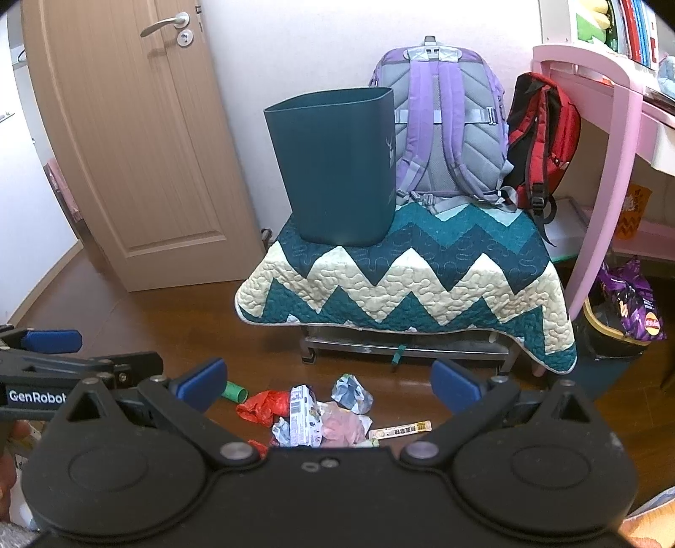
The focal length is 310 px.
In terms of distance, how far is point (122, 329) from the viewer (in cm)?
113.0

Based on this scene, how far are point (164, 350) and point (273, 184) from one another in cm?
72.8

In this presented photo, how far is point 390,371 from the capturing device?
843mm

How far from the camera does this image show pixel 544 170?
551 millimetres

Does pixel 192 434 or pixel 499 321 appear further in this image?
pixel 499 321

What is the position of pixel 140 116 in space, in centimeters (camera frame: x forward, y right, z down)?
(77.4, -62.5, -55.0)

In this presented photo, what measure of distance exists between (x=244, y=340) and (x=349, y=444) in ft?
1.72

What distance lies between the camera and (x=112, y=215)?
102.7 cm

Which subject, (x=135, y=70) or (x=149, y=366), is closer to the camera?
(x=149, y=366)

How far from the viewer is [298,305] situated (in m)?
0.71

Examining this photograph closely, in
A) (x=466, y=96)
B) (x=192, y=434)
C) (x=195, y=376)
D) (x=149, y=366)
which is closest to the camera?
(x=192, y=434)

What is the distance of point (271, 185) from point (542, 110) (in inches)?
36.04

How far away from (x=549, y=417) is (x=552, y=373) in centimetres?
81.5

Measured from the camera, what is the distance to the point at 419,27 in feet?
2.06

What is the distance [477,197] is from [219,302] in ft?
3.17

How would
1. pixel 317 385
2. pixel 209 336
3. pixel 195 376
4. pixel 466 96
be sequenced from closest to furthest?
pixel 195 376 < pixel 466 96 < pixel 317 385 < pixel 209 336

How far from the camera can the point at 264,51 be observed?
29.81 inches

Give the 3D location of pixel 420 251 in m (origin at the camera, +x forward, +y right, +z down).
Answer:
(0.593, 0.171, -0.066)

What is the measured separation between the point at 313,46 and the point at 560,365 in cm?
106.3

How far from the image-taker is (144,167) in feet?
2.96

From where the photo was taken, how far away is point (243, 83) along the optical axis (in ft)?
2.77

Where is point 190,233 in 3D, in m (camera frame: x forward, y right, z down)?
(1.097, -0.535, -0.199)

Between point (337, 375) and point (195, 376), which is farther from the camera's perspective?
point (337, 375)
